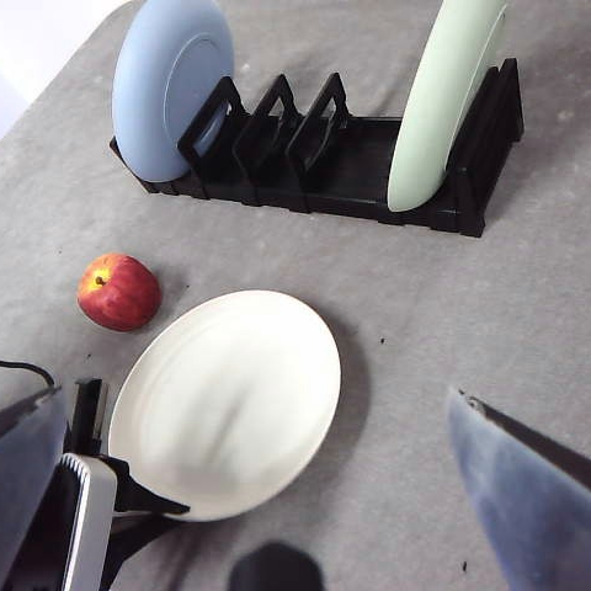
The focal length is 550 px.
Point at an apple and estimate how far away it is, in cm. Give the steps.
Position in the image: (118, 294)
Opposite edges: (83, 274), (155, 311)
Size in the image = √((155 − 83)² + (311 − 274)²) = 81 px
Real size ≈ 7.6 cm
Depth = focal length × real size ÷ size in the image = 550 × 7.6 ÷ 81 = 51.6 cm
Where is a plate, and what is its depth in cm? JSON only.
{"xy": [225, 406], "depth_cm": 46.0}
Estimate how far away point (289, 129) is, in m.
0.602
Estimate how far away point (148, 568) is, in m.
0.411
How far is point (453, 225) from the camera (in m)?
0.451
